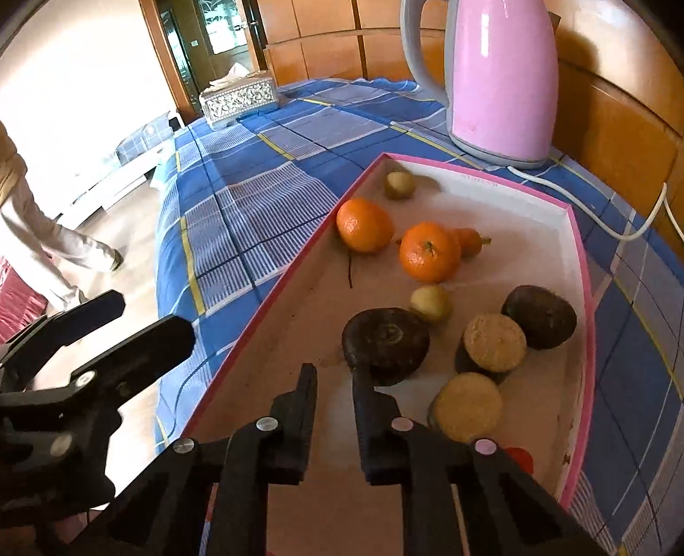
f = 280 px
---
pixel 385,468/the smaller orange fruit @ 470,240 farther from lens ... The smaller orange fruit @ 470,240
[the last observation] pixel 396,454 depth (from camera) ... 6.6 cm
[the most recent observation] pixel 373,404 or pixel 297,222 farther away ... Pixel 297,222
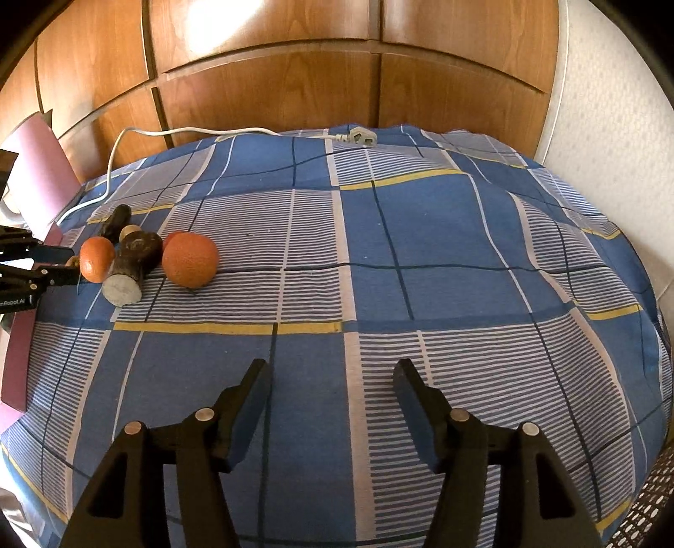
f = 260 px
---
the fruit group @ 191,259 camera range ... 13.7 cm
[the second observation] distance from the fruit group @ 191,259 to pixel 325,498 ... 14.3 cm
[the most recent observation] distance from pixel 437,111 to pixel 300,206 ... 35.4 cm
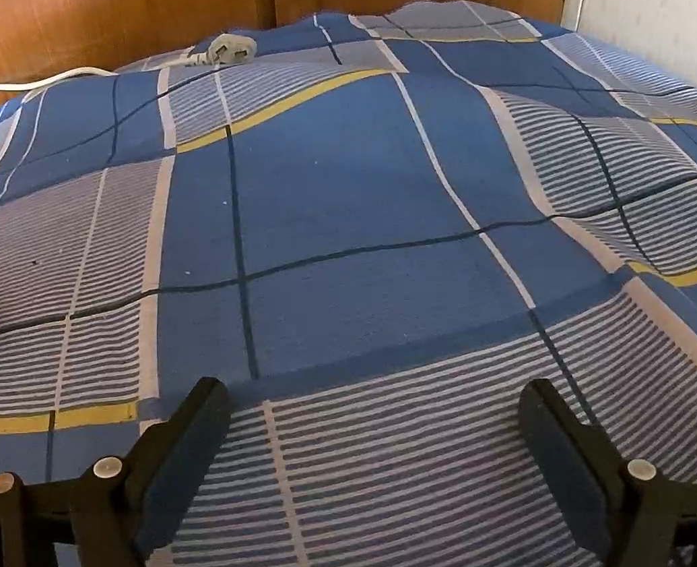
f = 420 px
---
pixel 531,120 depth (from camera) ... 17.2 cm
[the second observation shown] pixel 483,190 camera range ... 19.3 cm
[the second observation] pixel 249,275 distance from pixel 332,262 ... 5.6 cm
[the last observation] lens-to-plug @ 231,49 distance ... 26.6 cm
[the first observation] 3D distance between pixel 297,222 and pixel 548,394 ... 22.9 cm
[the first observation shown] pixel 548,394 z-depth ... 11.5 cm
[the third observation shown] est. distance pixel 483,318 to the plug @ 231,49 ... 26.4 cm
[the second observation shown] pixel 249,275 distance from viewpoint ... 16.4 cm
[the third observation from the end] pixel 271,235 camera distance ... 22.7 cm
